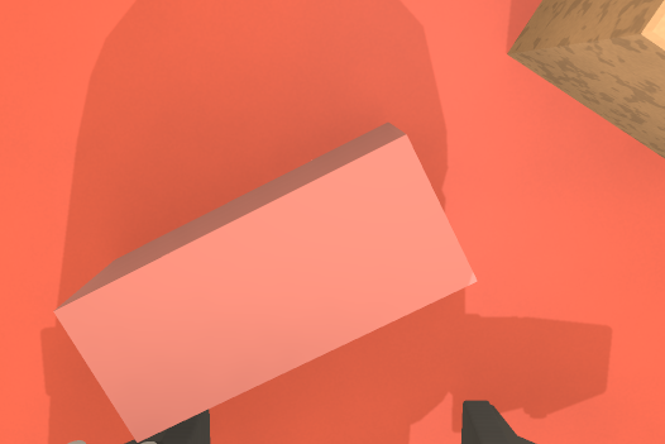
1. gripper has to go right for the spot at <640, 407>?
Yes
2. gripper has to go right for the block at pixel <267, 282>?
No
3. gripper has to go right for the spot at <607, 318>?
Yes
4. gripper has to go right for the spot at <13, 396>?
No
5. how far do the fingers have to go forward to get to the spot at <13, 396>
About 0.6 cm along the axis.
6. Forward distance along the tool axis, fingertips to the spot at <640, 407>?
1.0 cm or so.
